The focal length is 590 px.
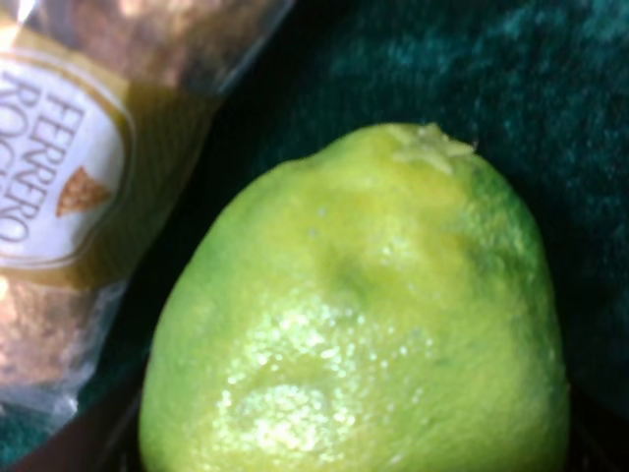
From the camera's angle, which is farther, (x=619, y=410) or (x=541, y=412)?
(x=619, y=410)

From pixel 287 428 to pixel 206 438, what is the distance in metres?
0.010

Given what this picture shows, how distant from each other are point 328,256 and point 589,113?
2.87 inches

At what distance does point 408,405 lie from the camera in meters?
0.067

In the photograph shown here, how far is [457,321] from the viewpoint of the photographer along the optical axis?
6.9 centimetres

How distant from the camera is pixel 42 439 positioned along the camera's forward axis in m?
0.161

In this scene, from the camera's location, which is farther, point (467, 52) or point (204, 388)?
point (467, 52)

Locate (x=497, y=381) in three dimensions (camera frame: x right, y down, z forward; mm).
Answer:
(21, 16, 69)

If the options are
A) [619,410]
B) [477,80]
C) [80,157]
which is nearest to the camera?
[80,157]

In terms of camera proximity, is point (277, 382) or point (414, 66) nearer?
point (277, 382)

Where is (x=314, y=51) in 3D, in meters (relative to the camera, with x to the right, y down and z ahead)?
(0.001, -0.037, 0.118)

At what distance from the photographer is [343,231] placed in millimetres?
73

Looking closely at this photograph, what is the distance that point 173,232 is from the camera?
0.446 ft

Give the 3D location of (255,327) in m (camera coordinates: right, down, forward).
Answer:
(-0.007, 0.010, 0.070)

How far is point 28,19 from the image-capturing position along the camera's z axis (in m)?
0.084

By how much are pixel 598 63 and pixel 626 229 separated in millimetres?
34

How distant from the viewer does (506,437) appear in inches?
2.72

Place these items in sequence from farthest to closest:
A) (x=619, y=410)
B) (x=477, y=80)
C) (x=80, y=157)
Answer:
(x=619, y=410) > (x=477, y=80) > (x=80, y=157)

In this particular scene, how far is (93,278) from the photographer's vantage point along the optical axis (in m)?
0.115

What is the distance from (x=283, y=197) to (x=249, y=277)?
0.012 m

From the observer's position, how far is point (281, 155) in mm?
126

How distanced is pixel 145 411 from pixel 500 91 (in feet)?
0.283
